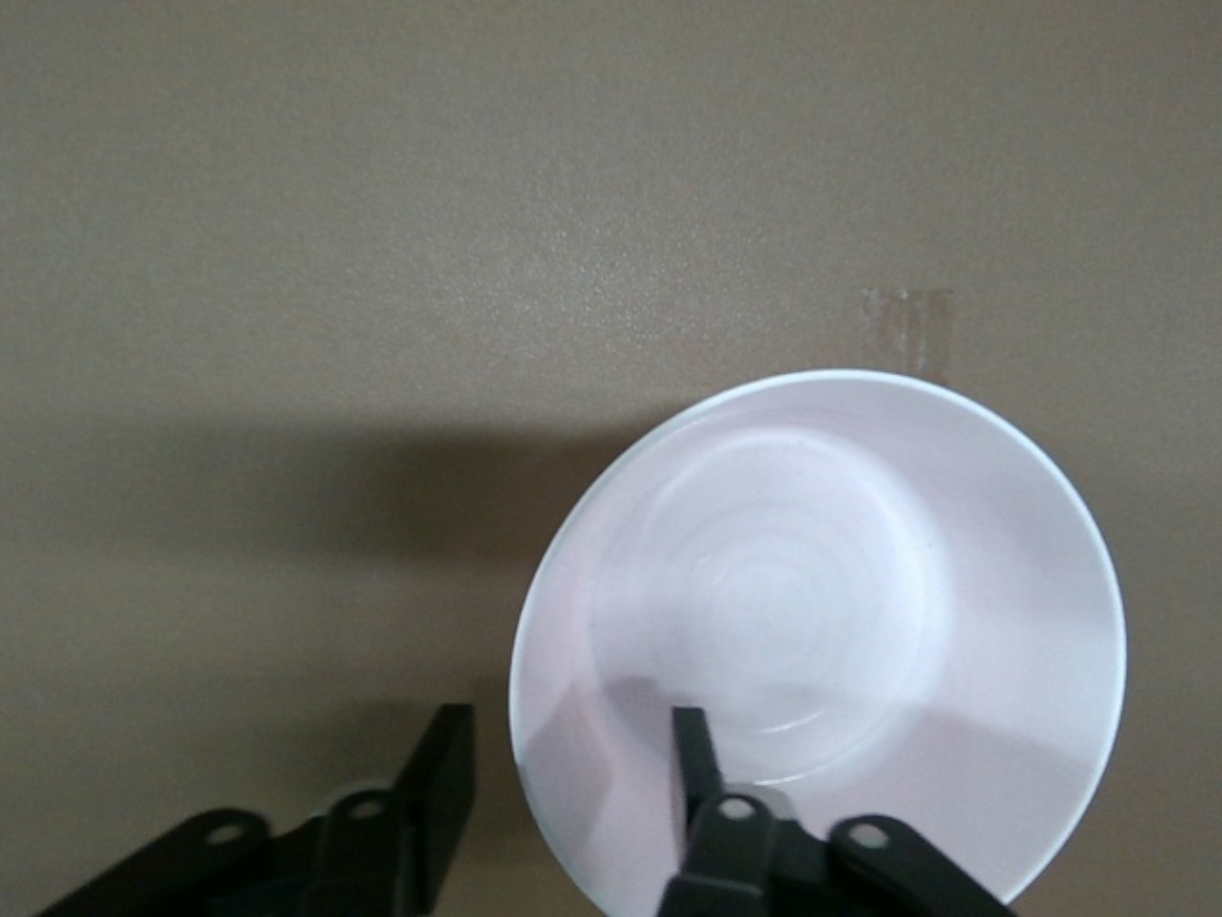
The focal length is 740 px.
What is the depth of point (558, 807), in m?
0.146
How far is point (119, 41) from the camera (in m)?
0.153
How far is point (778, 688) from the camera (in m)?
0.181
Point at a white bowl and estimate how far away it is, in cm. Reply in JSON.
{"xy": [833, 558], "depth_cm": 17.8}
